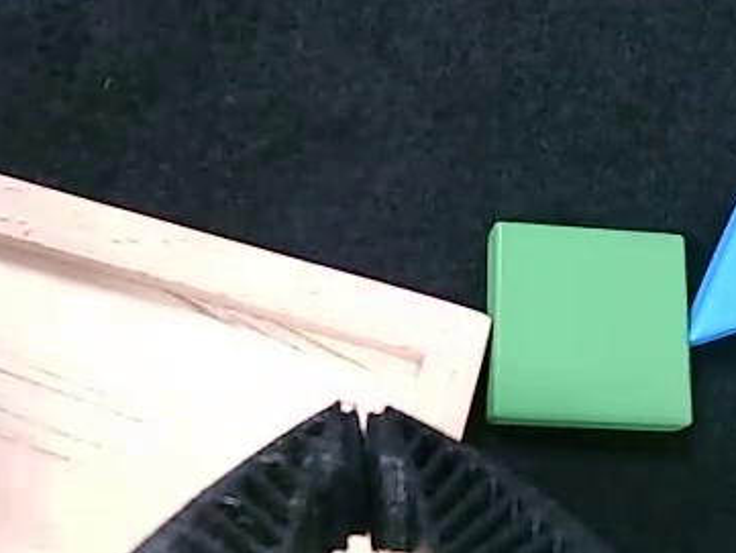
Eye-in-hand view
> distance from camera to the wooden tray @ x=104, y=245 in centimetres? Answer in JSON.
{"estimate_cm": 16.3}
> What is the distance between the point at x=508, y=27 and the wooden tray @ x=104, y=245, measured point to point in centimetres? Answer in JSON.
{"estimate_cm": 8.9}
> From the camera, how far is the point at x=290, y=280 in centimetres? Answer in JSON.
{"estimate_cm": 16.2}
